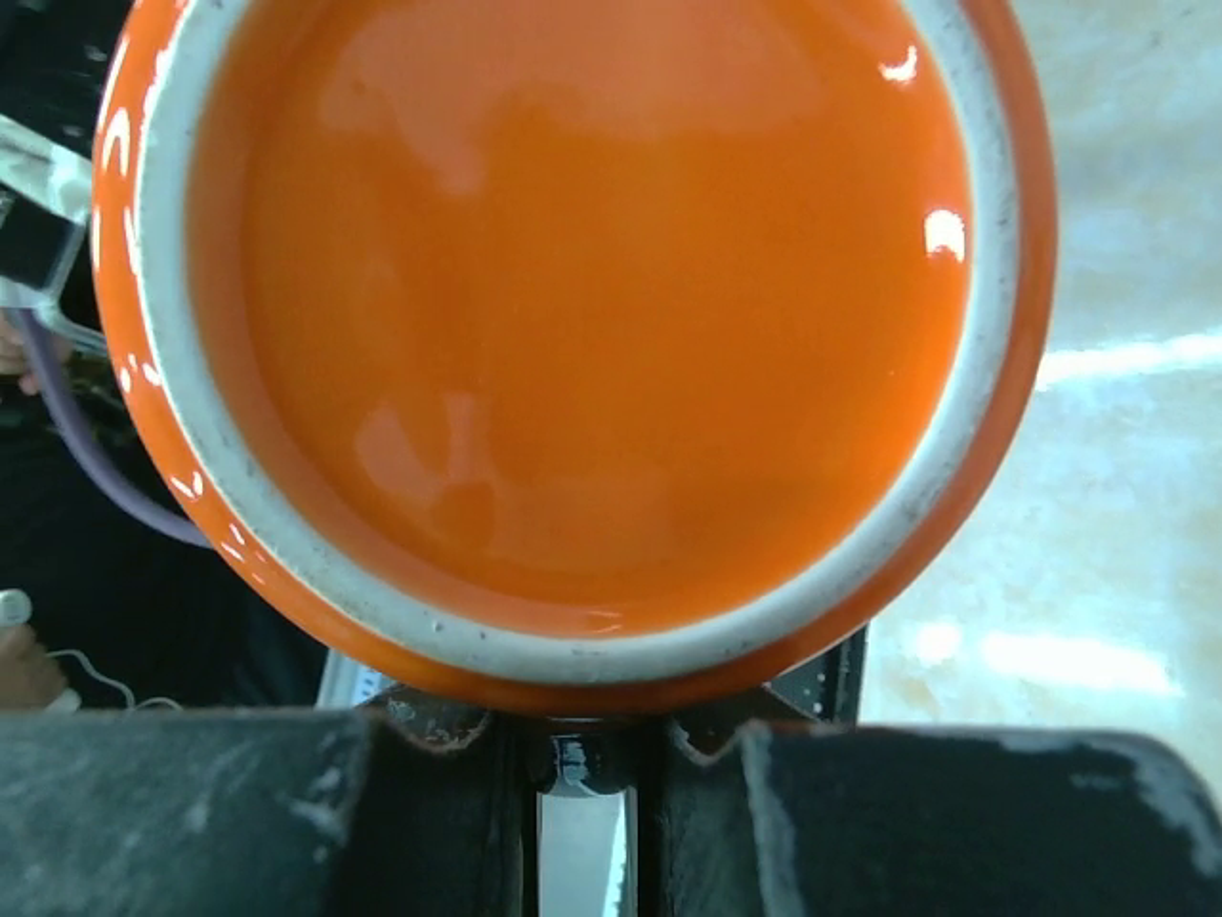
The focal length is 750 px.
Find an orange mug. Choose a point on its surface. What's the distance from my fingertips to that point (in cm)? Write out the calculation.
Where the fingertips would meet: pixel (592, 566), depth ~ 14.9 cm
Orange mug: pixel (579, 348), depth ~ 8.1 cm
Ahead = object depth - fingertip depth = 8.1 - 14.9 = -6.8 cm
Right of the fingertips ~ 0.0 cm
Down from the fingertips ~ -3.3 cm
Straight-line distance = sqrt(ahead**2 + right**2 + down**2) = sqrt((-6.8)**2 + 0.0**2 + (-3.3)**2) = 7.6 cm
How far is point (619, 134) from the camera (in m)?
0.08
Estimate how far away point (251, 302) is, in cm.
7.7
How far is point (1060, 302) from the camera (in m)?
0.35
